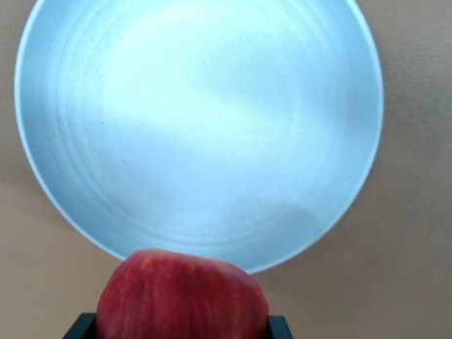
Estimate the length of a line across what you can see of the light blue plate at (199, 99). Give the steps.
True span: about 19.7 cm
Opposite edges: (18, 117), (381, 117)
Apparent span = 381 - 18 = 363 px
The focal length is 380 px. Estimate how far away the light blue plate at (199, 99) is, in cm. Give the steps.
Distance = focal length * true span / apparent span = 380 * 19.7 / 363 = 20.6 cm
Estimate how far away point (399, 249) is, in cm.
26.1
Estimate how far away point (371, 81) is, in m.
0.192
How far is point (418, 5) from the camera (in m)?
0.196
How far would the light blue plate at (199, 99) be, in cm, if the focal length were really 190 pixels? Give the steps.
Distance = focal length * true span / apparent span = 190 * 19.7 / 363 = 10.3 cm
